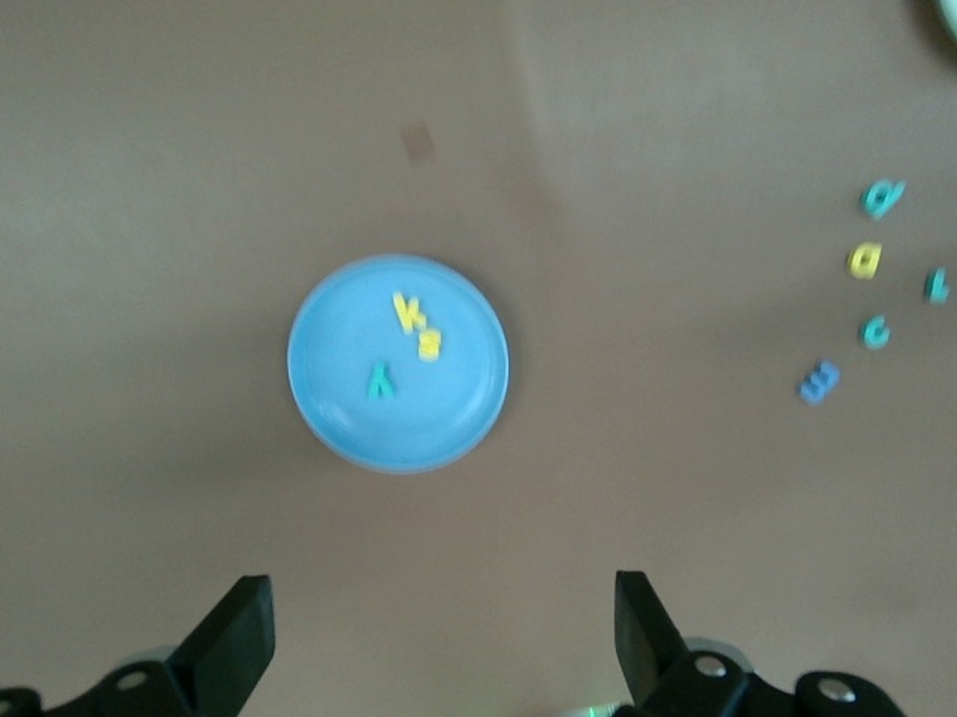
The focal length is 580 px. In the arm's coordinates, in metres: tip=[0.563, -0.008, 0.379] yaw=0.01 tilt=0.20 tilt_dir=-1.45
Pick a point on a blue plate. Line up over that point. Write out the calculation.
Blue plate: at (399, 402)
Where the gripper would land: (461, 317)
Offset right in the image ~ -0.061 m
Offset up in the image ~ -0.080 m
Image right, in the arm's axes = (cos(yaw), sin(yaw)) = (cos(0.01), sin(0.01)) = (1.000, 0.010)
Image up, in the arm's axes = (-sin(yaw), cos(yaw)) = (-0.010, 1.000)
Move = offset right * image right + offset up * image up = -0.061 * (1.000, 0.010) + (-0.080) * (-0.010, 1.000) = (-0.060, -0.081) m
New position = tip + move = (0.563, -0.008) + (-0.060, -0.081) = (0.503, -0.089) m
Distance to move = sqrt((-0.060)**2 + (-0.081)**2) = 0.101 m
Lined up to begin with (within 0.02 m)? 0.101 >= 0.02, so no
